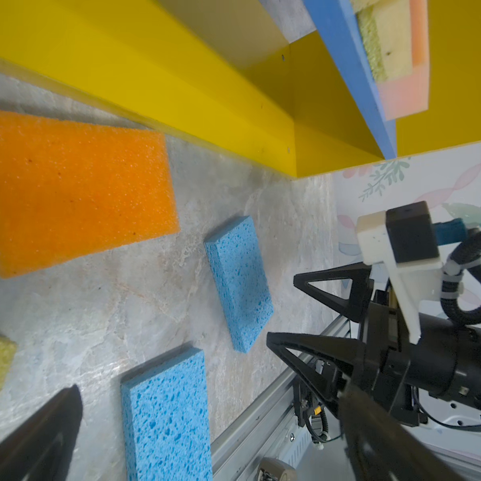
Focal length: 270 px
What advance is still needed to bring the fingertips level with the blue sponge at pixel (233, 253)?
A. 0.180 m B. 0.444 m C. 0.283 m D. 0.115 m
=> A.
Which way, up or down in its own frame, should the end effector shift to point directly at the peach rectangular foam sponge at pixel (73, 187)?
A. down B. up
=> B.
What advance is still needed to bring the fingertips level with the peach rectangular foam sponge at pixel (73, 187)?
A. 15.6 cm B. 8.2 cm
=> B.
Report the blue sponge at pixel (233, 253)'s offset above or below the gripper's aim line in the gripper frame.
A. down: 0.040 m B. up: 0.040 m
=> A.
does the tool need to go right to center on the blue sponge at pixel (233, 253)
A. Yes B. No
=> A.
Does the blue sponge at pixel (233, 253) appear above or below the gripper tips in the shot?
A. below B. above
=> B.
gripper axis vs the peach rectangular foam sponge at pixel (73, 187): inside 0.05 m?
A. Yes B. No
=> B.
